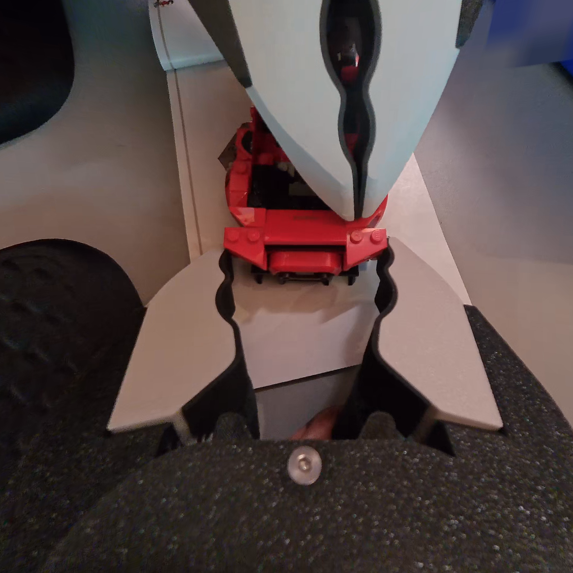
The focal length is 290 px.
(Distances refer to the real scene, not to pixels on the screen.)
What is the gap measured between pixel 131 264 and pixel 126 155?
65 millimetres

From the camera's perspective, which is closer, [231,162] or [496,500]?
[496,500]

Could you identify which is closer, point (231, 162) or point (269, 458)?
point (269, 458)

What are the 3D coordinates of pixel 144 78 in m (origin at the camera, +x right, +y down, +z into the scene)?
(-0.086, -0.129, 0.176)

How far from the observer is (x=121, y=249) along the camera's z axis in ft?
0.515

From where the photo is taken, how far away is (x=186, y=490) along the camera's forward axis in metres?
0.051

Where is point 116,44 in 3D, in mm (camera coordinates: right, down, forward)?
(-108, -157, 183)

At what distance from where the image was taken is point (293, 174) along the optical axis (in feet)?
0.425

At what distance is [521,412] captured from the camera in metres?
0.060

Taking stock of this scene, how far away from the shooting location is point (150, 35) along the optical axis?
0.182m

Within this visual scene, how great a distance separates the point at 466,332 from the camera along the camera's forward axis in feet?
0.253

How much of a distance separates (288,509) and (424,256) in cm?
12.6

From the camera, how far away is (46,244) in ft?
0.480

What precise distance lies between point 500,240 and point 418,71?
10.3 cm

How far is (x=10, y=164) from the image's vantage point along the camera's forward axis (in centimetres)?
17.3

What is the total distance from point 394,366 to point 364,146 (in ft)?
0.220

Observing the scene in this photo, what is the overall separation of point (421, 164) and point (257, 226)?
0.101 metres

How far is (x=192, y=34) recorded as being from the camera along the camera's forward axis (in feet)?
0.555

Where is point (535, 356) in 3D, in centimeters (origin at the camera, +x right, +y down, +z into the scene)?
(11.5, 3.1, 12.7)

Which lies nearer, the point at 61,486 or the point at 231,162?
the point at 61,486

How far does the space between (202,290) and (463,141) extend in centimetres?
15.9
